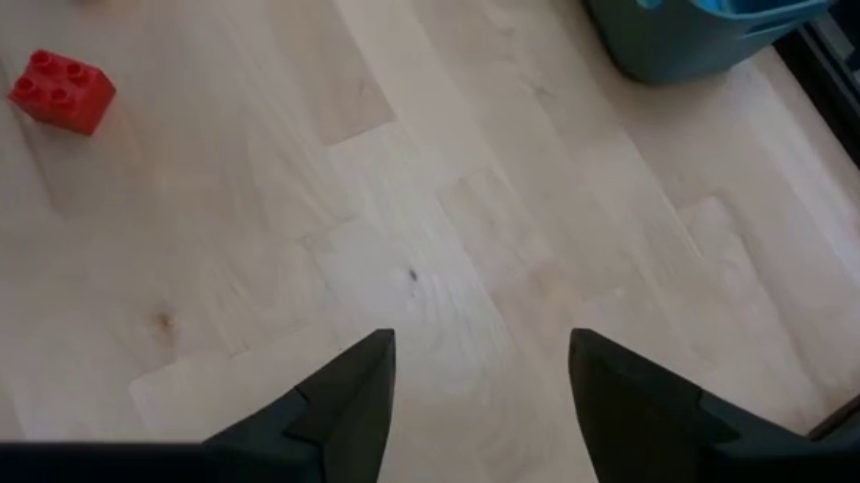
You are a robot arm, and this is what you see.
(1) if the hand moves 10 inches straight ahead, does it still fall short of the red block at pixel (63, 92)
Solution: no
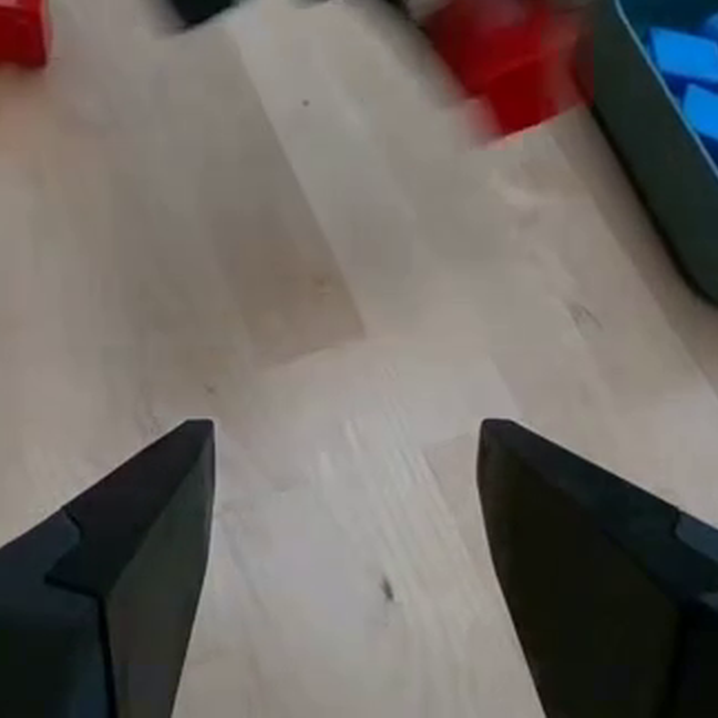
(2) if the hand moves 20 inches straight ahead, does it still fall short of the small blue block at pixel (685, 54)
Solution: no
